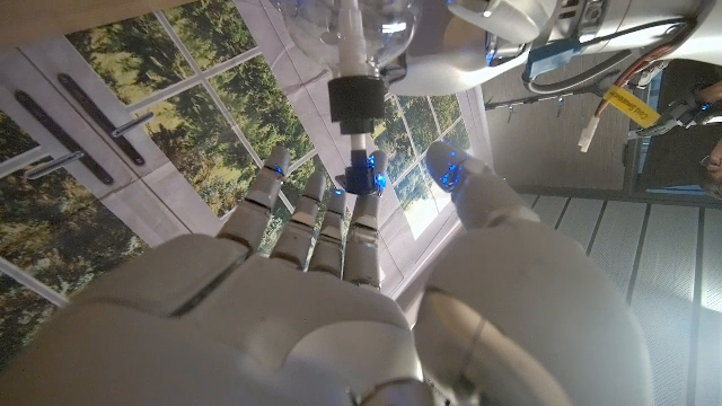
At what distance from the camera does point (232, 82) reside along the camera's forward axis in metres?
0.437

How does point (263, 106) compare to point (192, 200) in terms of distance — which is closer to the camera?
point (192, 200)

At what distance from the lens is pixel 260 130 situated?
47.3cm

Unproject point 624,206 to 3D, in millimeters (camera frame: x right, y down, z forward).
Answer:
(1557, -28, 1517)

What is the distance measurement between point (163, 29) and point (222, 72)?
0.085 meters

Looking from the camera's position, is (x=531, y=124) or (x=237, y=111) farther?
(x=531, y=124)

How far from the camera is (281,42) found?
1.566 feet

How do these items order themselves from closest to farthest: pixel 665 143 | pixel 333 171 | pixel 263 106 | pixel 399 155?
pixel 263 106
pixel 333 171
pixel 399 155
pixel 665 143

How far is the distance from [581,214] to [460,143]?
131.3 cm

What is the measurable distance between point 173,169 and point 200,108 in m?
0.101

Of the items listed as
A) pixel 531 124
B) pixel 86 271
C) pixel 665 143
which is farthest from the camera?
pixel 531 124

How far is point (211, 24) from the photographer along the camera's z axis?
409 mm

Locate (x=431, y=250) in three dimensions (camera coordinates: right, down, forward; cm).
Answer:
(21.6, 11.7, 82.3)

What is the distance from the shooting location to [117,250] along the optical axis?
14.68 inches

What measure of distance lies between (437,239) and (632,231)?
1.348m

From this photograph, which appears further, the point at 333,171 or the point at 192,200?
the point at 333,171

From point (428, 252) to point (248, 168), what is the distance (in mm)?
577

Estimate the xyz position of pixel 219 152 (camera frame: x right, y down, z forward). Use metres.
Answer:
(-0.253, -0.095, 0.438)

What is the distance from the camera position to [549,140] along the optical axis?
170.2 centimetres

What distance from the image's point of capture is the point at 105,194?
35.6cm

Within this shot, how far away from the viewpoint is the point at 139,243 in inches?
15.22

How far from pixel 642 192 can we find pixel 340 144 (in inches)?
76.95

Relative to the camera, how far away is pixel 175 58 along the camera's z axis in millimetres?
387
